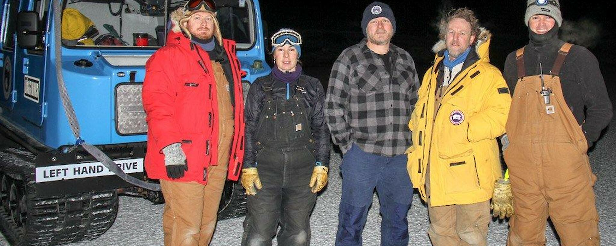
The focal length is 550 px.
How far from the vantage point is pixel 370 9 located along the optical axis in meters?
3.80

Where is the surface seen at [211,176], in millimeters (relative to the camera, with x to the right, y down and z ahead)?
(-639, 353, 3650)

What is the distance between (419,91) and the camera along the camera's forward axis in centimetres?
388

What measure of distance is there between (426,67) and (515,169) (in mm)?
21852

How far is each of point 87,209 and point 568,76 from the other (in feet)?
12.4

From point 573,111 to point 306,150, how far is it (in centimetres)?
176

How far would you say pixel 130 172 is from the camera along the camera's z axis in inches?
174

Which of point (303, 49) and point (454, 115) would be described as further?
point (303, 49)

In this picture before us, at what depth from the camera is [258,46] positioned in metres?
5.94

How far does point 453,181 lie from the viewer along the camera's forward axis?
11.7 ft

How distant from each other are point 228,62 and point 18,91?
2.78 metres

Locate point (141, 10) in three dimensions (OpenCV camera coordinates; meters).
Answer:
(-1.87, -1.27, 6.16)

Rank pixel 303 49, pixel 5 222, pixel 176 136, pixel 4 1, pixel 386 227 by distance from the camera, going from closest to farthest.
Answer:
pixel 176 136 < pixel 386 227 < pixel 5 222 < pixel 4 1 < pixel 303 49

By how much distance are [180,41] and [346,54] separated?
1.13 metres

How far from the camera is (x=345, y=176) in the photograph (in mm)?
3879

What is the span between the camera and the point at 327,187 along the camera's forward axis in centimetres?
666

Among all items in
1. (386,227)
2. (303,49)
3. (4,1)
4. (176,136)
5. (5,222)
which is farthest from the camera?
(303,49)

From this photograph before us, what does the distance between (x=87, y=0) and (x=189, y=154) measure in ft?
9.15

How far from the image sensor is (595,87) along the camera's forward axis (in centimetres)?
345

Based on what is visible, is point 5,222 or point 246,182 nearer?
point 246,182

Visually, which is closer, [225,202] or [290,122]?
[290,122]

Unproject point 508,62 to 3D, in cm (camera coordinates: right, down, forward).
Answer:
(139, -42, 380)

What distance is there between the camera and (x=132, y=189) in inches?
191
